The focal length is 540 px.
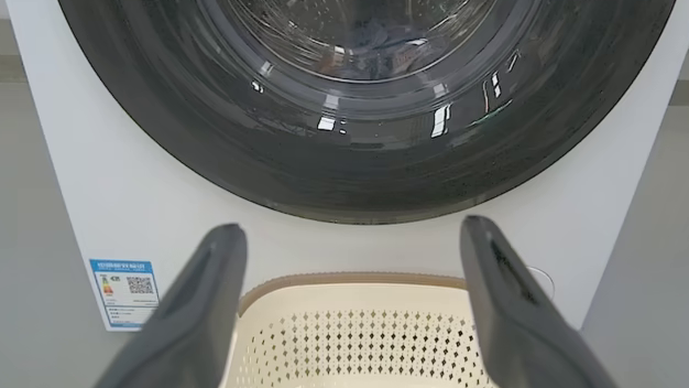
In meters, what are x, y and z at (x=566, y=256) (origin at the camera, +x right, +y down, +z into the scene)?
(0.239, 0.068, 0.576)

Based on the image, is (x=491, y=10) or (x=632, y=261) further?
(x=632, y=261)

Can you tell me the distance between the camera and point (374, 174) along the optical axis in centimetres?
47.3

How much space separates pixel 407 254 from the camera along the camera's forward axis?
56.9 cm

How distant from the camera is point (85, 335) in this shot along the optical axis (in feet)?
2.12

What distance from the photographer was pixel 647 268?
77.1 centimetres

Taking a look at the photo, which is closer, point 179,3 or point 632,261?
point 179,3

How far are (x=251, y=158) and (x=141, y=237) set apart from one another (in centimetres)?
16.7

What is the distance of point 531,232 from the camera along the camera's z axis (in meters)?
0.56

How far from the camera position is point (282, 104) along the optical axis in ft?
1.53

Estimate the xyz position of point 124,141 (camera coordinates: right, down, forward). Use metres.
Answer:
(-0.197, -0.047, 0.484)

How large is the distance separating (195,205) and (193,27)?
0.584 feet

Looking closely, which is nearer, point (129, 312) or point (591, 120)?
point (591, 120)

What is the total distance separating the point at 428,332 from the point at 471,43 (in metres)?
0.31

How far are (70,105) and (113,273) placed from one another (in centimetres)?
19.9

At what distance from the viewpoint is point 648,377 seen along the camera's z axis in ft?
2.03

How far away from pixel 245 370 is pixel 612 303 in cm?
48.9

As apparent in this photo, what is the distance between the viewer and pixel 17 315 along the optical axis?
66.9cm

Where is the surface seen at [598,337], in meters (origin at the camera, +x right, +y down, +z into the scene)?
(0.312, 0.177, 0.661)

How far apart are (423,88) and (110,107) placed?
0.27m

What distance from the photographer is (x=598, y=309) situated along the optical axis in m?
0.70
